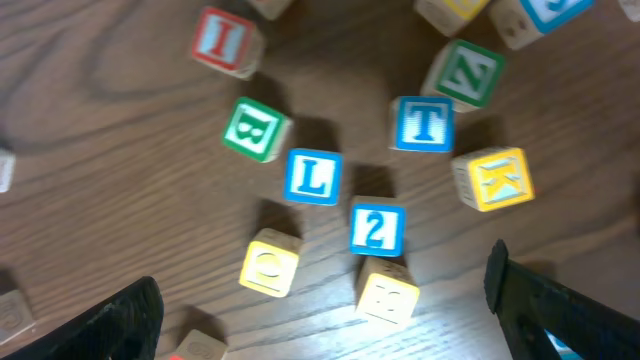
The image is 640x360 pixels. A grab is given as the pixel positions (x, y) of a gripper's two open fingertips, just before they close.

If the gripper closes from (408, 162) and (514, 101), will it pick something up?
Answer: No

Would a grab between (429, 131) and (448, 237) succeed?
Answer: No

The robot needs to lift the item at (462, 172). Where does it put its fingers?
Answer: [[469, 136], [494, 213]]

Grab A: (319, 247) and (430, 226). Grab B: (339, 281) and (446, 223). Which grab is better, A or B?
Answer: A

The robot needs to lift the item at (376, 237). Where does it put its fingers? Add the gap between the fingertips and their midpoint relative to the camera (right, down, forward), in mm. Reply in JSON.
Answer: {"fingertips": [[336, 221], [408, 220]], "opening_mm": 46, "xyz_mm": [36, 27, 210]}

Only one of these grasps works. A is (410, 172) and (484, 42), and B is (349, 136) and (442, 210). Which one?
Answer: A

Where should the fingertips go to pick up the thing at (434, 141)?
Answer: [[397, 76], [470, 133]]

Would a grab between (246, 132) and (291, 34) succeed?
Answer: No

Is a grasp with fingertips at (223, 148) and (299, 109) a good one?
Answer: Yes

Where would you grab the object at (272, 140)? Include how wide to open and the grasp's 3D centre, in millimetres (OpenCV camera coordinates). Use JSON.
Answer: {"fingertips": [[207, 155], [318, 106]], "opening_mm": 79, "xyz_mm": [-35, -30, 208]}

